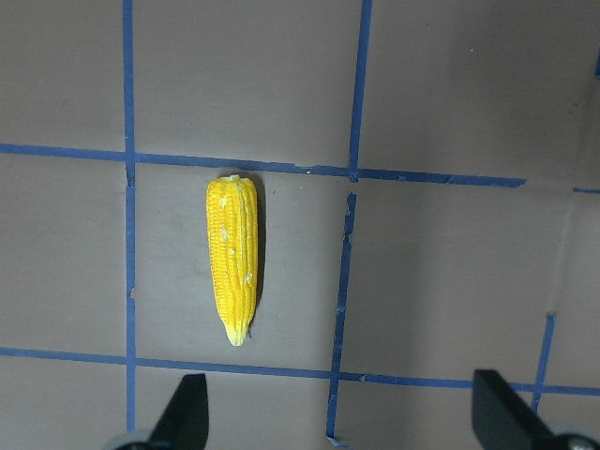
How far does the corn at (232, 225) sit from the gripper fingertips?
Answer:
approx 28 centimetres
